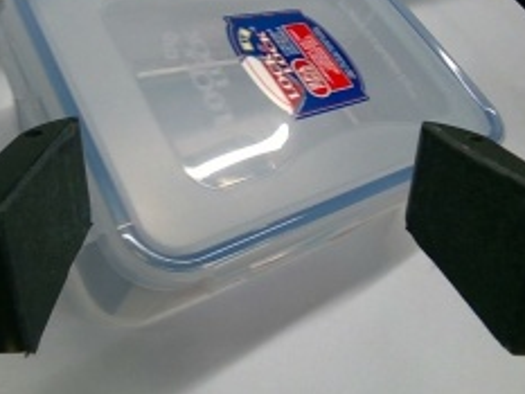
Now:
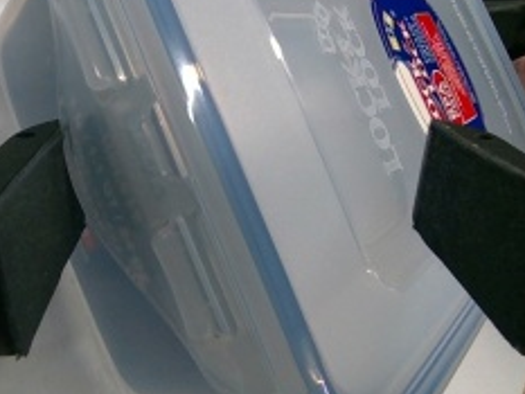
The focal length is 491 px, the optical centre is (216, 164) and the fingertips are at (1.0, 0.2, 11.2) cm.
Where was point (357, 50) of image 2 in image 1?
[201, 54]
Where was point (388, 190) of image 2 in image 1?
[214, 130]
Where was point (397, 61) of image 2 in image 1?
[246, 57]
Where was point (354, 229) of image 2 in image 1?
[175, 148]
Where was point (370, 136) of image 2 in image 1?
[204, 102]
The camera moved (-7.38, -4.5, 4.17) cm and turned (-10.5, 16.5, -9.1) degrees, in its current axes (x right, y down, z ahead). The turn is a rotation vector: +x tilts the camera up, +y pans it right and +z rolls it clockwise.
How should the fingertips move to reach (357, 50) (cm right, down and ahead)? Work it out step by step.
Match in image 1: (201, 54)
Lens distortion: small
Without the rotation = (201, 54) rotated by (10.5, -16.5, 9.1) degrees = (77, -67)
Disparity in x = 77 - 357 = -280 px
Pixels from centre = 77 - 216 = -139 px
Depth = (focal length * move right - pixels from centre * move ahead) / disparity = (491 * (-7.38) - (-139) * 4.17) / (-280) = (-3623.58 - (-579.63)) / (-280) = -3043.95 / (-280) = 10.9 cm
Right of the camera = (x - centre x) * depth / focal length = (357 - 216) * 10.9 / 491 = 3.1 cm
Down from the camera = (y - centre y) * depth / focal length = (50 - 164) * 10.9 / 491 = -2.5 cm
From the fingertips = (right, down, depth) - fingertips = (3.1, -2.5, 10.9) - (1.0, 0.2, 11.2) = (2.1, -2.7, -0.3) cm
Between the fingers? no
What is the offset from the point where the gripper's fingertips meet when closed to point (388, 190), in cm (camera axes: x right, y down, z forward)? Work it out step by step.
Match in image 1: (214, 130)
Lens distortion: small
Without the rotation = (214, 130) rotated by (10.5, -16.5, 9.1) degrees = (80, 22)
Disparity in x = 80 - 388 = -308 px
Pixels from centre = 80 - 216 = -136 px
Depth = (focal length * move right - pixels from centre * move ahead) / disparity = (491 * (-7.38) - (-136) * 4.17) / (-308) = (-3623.58 - (-567.12)) / (-308) = -3056.46 / (-308) = 9.9 cm
Right of the camera = (x - centre x) * depth / focal length = (388 - 216) * 9.9 / 491 = 3.5 cm
Down from the camera = (y - centre y) * depth / focal length = (190 - 164) * 9.9 / 491 = 0.5 cm
From the fingertips = (right, down, depth) - fingertips = (3.5, 0.5, 9.9) - (1.0, 0.2, 11.2) = (2.5, 0.3, -1.3) cm
Between the fingers? maybe
